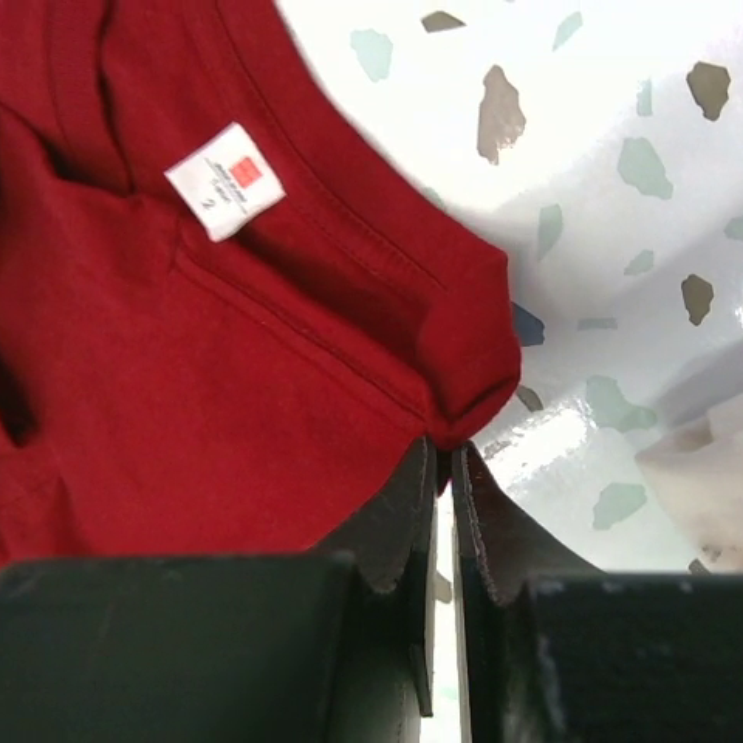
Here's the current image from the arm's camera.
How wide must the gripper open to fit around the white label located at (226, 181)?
Approximately 0.027 m.
